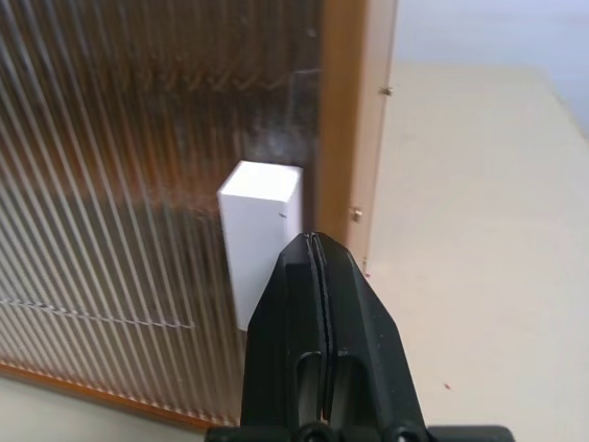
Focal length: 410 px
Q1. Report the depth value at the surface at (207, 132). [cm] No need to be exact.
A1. Its depth is about 10 centimeters.

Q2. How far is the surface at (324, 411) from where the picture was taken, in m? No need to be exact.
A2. 0.07 meters from the camera.

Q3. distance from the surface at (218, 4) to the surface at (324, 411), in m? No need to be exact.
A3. About 0.08 meters apart.

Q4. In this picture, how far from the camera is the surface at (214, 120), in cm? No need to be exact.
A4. It's 10 centimeters away.

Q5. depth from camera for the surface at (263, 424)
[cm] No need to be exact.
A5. It's 6 centimeters away.

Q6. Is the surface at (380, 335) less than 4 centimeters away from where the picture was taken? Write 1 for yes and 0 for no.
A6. 0

